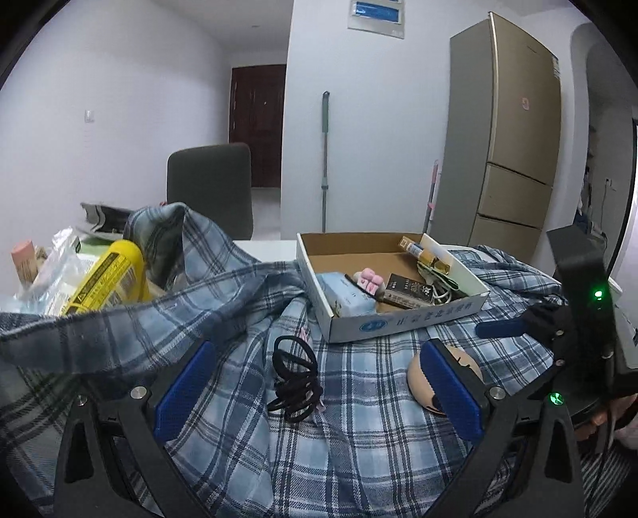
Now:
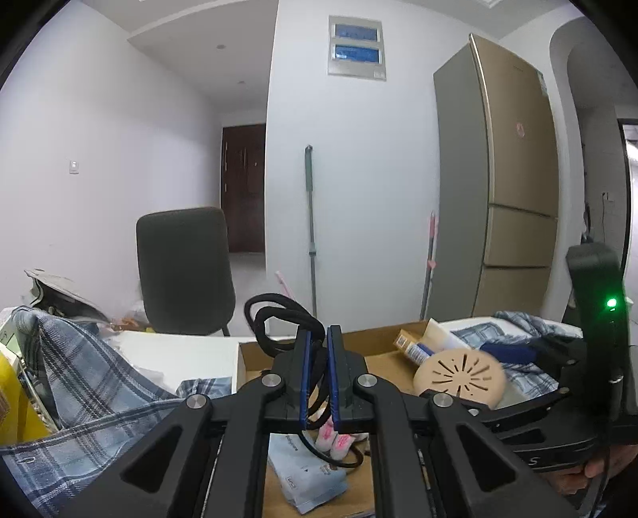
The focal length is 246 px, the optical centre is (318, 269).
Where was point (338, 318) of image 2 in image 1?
hidden
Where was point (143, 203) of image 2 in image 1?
[156, 143]
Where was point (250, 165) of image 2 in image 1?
[260, 104]
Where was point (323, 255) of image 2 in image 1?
[334, 189]
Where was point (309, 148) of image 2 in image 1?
[327, 93]
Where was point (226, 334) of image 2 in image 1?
hidden
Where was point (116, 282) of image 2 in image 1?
hidden
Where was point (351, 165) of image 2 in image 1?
[365, 112]
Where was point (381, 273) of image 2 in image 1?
[386, 210]
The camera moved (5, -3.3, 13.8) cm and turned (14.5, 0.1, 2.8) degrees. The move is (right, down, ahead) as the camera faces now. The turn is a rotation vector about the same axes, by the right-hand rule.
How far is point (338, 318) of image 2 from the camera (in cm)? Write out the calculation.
Match in image 1: hidden, so can't triangulate
Depth ≈ 140.3 cm
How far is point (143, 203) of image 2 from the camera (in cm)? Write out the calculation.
Match in image 1: (156, 143)
Lens distortion: too large to triangulate
Depth ≈ 173.6 cm
